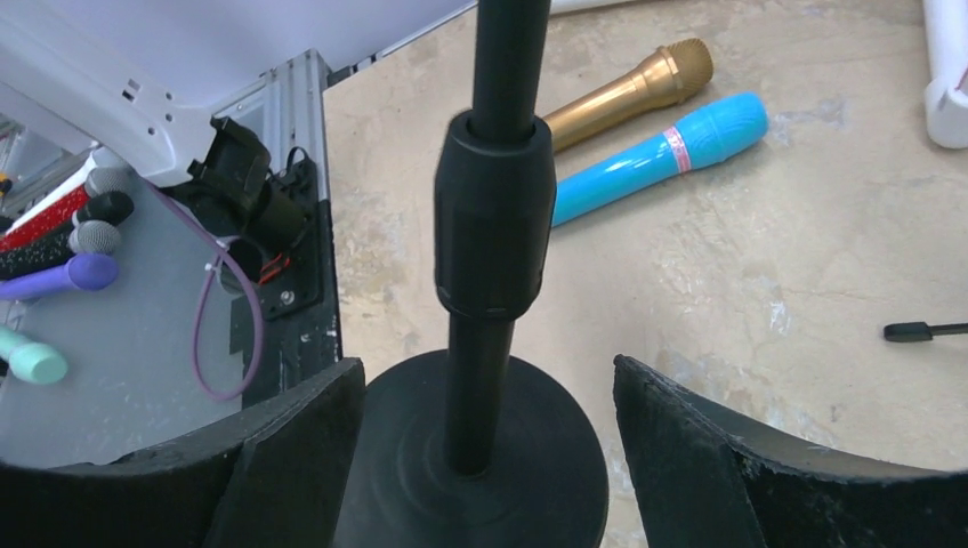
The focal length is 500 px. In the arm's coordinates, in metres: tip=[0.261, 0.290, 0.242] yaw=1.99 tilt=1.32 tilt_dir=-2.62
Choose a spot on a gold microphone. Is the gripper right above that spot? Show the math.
Gold microphone: pixel (670, 77)
Spot straight below the gripper: (486, 368)
Offset right in the picture ≈ 0.087 m
Offset up in the picture ≈ 0.289 m
Picture right, in the arm's axes = (cos(yaw), sin(yaw)) = (cos(1.99), sin(1.99)) = (-0.407, 0.913)
Picture up, in the arm's axes = (-sin(yaw), cos(yaw)) = (-0.913, -0.407)
Move = offset right × picture right + offset up × picture up = 0.087 × (-0.407, 0.913) + 0.289 × (-0.913, -0.407) = (-0.299, -0.038) m
New position = tip + move = (0.261, 0.290) + (-0.299, -0.038) = (-0.038, 0.252) m
Length of the move = √((-0.299)² + (-0.038)²) = 0.301 m
Lined up (within 0.02 m)? 0.301 ≥ 0.02, so no
